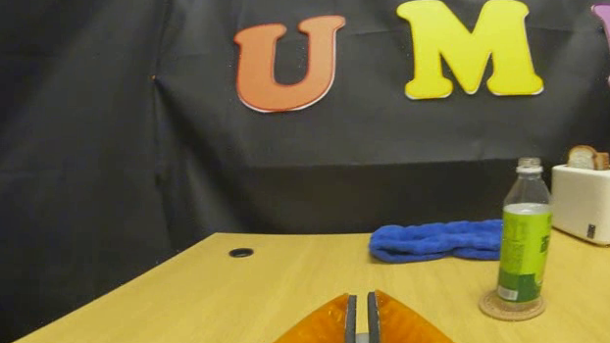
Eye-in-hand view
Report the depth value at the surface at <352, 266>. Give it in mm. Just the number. 511
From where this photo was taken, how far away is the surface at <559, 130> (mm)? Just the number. 529
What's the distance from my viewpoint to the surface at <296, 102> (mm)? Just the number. 746
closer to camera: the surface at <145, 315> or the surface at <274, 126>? surface at <145, 315>
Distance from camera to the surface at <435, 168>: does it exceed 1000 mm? no
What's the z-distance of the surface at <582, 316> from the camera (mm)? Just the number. 216
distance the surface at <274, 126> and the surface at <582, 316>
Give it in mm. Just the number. 744
